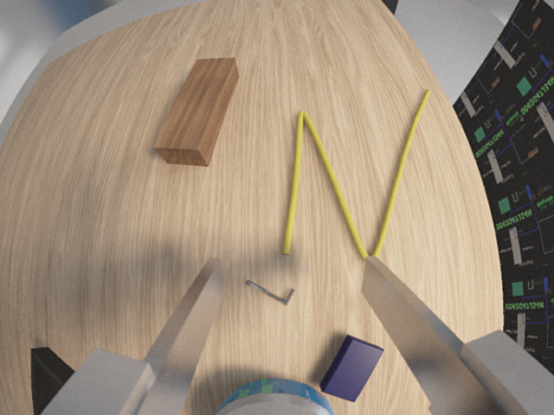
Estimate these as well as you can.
Give me the range from the camera to the block at (351, 368). Use millimeters.
It's roughly 127 millimeters from the lens.
Tell me which of the spot at pixel (358, 32) and the hex key at (272, 294) is more distant from the lens.
The spot at pixel (358, 32) is farther.
Tell me the distance between the camera and the spot at pixel (212, 360). Use millimeters.
145 millimeters.
How far apart are the block at (351, 368) and the hex key at (272, 294) in real space, point to point in millimeters?
Straight line: 75 millimeters.
Along the viewing direction, how far away is the spot at pixel (105, 120) in millimeters?
Roughly 227 millimeters from the viewpoint.
